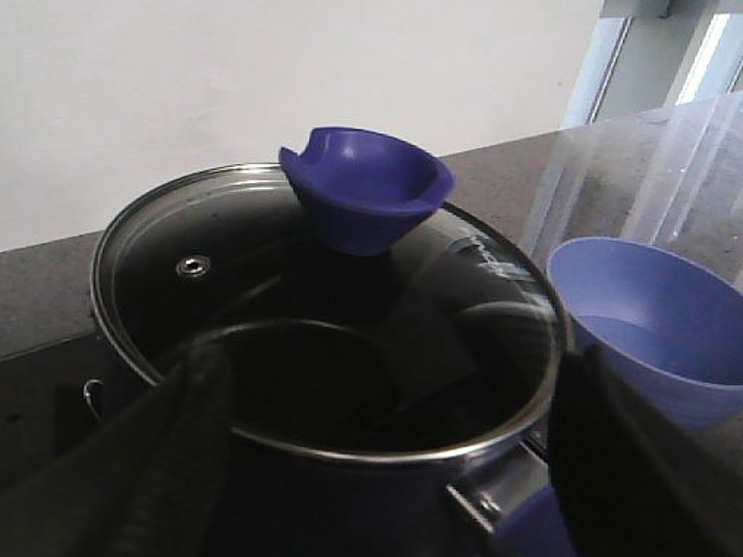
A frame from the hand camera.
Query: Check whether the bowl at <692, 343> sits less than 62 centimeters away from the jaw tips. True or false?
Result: True
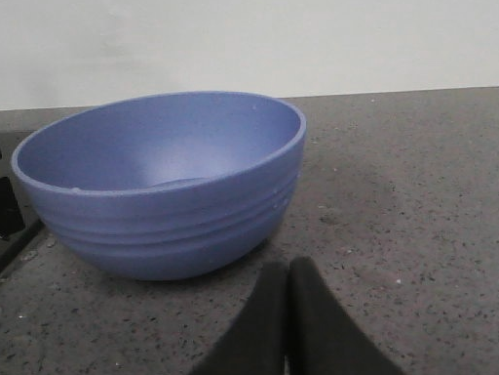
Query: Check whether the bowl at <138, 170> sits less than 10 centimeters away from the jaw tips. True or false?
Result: False
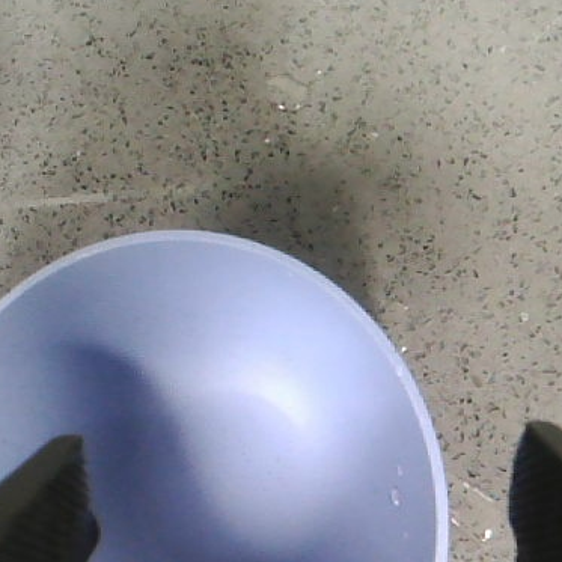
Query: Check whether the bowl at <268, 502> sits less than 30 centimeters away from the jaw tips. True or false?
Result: True
